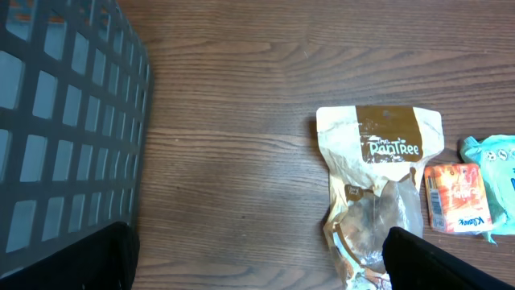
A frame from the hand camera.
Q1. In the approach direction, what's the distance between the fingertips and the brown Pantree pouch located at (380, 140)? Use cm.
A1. About 17.8 cm.

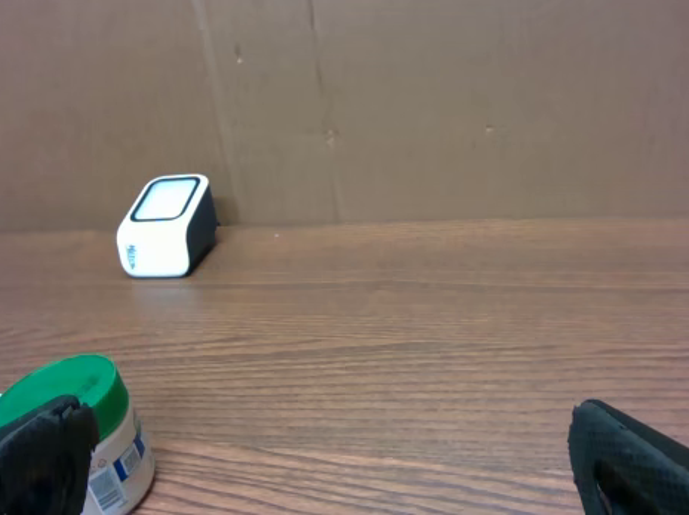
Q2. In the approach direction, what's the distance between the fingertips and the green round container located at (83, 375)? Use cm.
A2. About 14.9 cm.

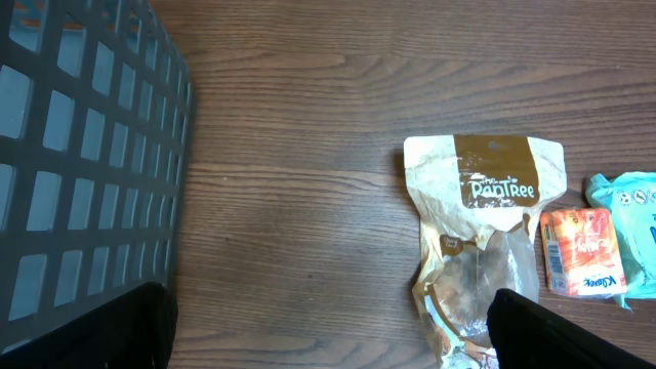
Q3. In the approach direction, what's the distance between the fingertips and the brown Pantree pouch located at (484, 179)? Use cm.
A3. About 17.8 cm.

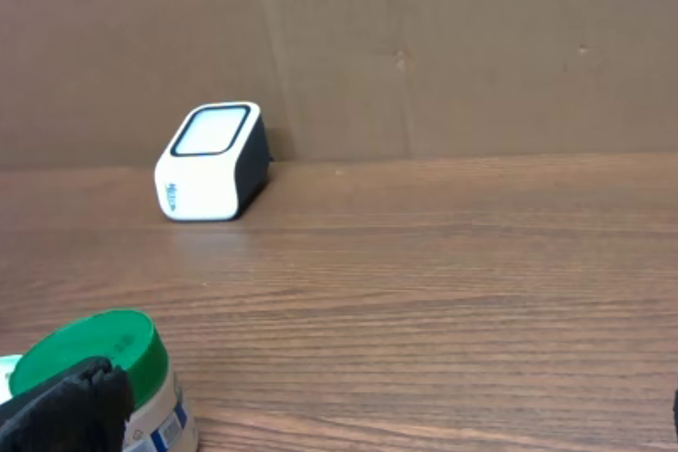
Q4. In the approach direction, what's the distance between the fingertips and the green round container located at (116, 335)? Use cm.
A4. About 14.6 cm.

